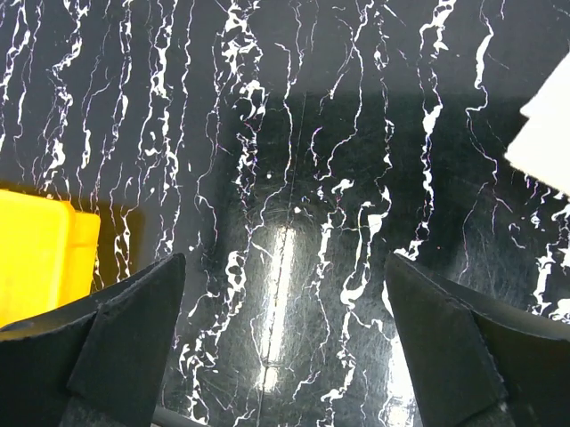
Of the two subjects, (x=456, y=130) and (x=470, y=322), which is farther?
(x=456, y=130)

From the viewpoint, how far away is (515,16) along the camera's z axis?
303mm

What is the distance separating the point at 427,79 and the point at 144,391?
335 millimetres

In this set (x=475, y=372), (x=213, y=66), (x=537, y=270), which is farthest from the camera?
(x=213, y=66)

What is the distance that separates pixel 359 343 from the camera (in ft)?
1.11

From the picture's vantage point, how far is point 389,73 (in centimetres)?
33.7

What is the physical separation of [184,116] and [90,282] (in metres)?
0.25

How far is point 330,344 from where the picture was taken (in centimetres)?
34.9

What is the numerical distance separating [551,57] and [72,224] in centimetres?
50.6

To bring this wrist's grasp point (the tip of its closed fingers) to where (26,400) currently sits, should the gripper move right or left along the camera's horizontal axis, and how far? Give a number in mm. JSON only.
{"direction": "left", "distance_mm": 45}

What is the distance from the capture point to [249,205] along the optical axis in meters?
0.38

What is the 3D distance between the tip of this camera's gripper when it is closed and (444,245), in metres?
0.22

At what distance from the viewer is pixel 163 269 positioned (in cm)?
12.5

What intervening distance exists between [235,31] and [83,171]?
27.3 cm

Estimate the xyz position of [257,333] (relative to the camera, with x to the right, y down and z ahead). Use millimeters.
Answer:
(-33, 125, 376)

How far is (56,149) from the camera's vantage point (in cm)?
48.6

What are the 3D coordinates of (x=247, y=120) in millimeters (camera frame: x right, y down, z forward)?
(-46, -108, 387)

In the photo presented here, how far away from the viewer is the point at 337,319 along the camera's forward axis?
0.35 metres

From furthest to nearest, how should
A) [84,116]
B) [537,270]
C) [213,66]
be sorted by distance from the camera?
[84,116] > [213,66] > [537,270]

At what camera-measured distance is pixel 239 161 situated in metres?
0.39

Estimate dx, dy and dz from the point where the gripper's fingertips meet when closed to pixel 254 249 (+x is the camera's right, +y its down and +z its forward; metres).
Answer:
(-0.035, 0.016, 0.230)

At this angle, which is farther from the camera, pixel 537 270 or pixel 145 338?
pixel 537 270

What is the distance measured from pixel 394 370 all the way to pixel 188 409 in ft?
0.80

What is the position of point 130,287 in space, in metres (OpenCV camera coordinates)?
(-0.047, 0.021, 0.103)

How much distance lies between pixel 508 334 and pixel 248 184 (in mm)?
333

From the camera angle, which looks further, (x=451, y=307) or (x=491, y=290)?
(x=491, y=290)

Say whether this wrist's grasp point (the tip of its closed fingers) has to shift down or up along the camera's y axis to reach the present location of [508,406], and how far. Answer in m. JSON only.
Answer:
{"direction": "down", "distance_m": 0.019}
